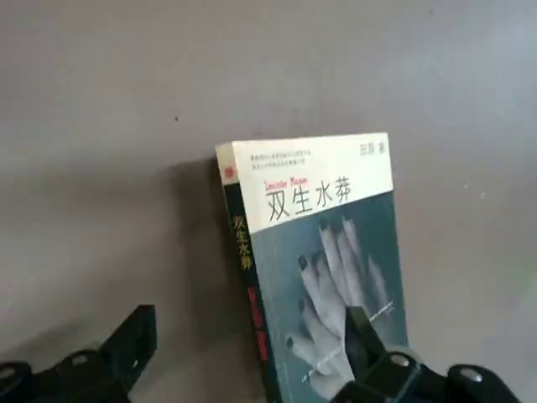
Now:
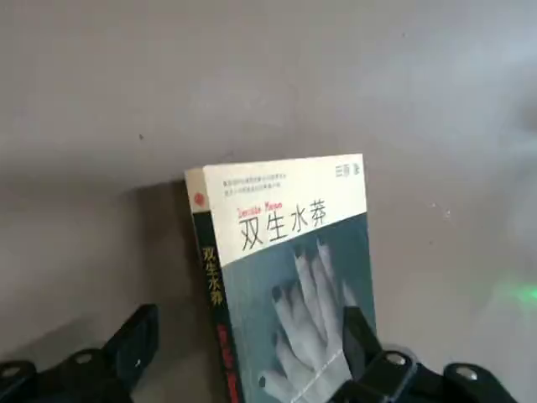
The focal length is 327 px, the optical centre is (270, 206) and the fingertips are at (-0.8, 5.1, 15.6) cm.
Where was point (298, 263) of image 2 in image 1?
[323, 235]
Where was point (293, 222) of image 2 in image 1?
[318, 196]
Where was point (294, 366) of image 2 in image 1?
[320, 332]
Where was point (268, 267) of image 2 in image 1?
[294, 238]
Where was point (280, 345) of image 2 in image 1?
[307, 311]
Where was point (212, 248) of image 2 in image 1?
[241, 216]
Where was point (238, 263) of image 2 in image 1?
[266, 232]
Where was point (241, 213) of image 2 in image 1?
[267, 186]
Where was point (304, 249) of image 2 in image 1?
[330, 223]
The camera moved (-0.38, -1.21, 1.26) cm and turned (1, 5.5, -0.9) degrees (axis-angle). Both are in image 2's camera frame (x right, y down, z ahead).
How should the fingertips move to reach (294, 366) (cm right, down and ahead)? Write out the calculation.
Same point in image 1: (320, 332)
Lens distortion: small
Corrected for the turn = (320, 332) rotated by (-1, -5.5, 0.9) degrees = (286, 338)
Disparity in y = 338 - 366 = -28 px
Pixels from centre = 338 - 206 = 132 px
Depth = (focal length * move down - pixels from centre * move ahead) / disparity = (327 * (-1.21) - 132 * 1.26) / (-28) = (-395.67 - 166.32) / (-28) = -561.99 / (-28) = 20.1 cm
Right of the camera = (x - centre x) * depth / focal length = (294 - 270) * 20.1 / 327 = 1.5 cm
Down from the camera = (y - centre y) * depth / focal length = (366 - 206) * 20.1 / 327 = 9.8 cm
Offset = (right, down, depth) - fingertips = (1.5, 9.8, 20.1) - (-0.8, 5.1, 15.6) = (2.3, 4.7, 4.5) cm
Between the fingers? no
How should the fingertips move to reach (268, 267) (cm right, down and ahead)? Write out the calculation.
Same point in image 1: (294, 238)
Lens distortion: small
Corrected for the turn = (294, 238) rotated by (-1, -5.5, 0.9) degrees = (262, 244)
Disparity in y = 244 - 267 = -23 px
Pixels from centre = 244 - 206 = 38 px
Depth = (focal length * move down - pixels from centre * move ahead) / disparity = (327 * (-1.21) - 38 * 1.26) / (-23) = (-395.67 - 47.88) / (-23) = -443.55 / (-23) = 19.3 cm
Right of the camera = (x - centre x) * depth / focal length = (268 - 270) * 19.3 / 327 = -0.1 cm
Down from the camera = (y - centre y) * depth / focal length = (267 - 206) * 19.3 / 327 = 3.6 cm
Offset = (right, down, depth) - fingertips = (-0.1, 3.6, 19.3) - (-0.8, 5.1, 15.6) = (0.7, -1.5, 3.7) cm
Between the fingers? no
